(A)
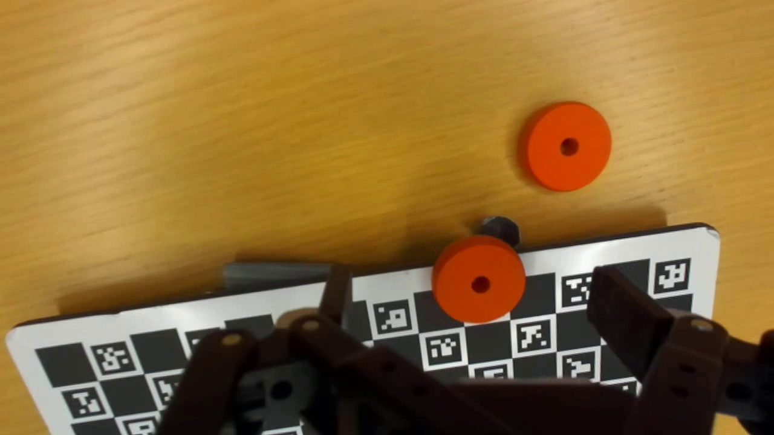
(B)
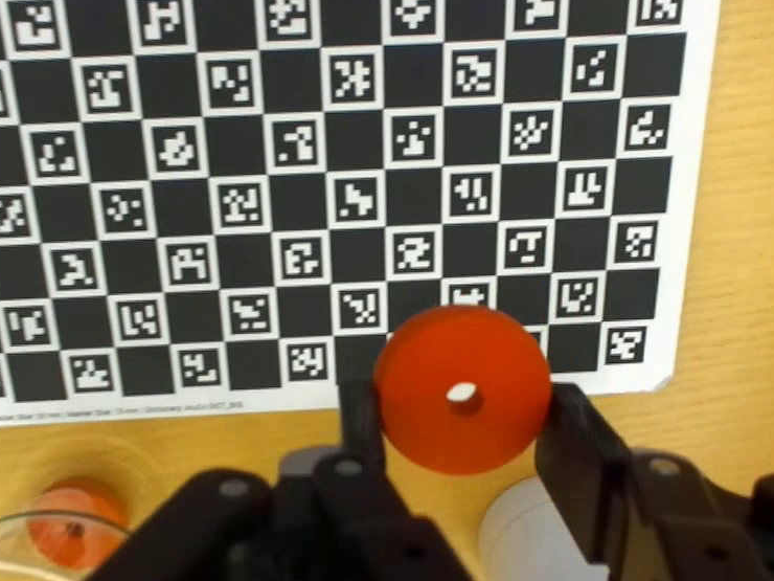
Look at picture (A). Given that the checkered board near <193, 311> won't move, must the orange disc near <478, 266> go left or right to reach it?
left
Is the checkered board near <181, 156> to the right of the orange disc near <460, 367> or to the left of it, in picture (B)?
left
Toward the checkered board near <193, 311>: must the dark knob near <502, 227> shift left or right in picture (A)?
left
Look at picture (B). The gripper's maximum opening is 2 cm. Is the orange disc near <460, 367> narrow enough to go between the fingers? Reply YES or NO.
NO
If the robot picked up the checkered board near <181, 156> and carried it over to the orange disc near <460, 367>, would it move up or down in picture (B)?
down
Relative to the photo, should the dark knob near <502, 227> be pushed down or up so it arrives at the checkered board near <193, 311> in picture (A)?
down
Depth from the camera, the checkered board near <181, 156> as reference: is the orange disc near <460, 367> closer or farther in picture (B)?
closer
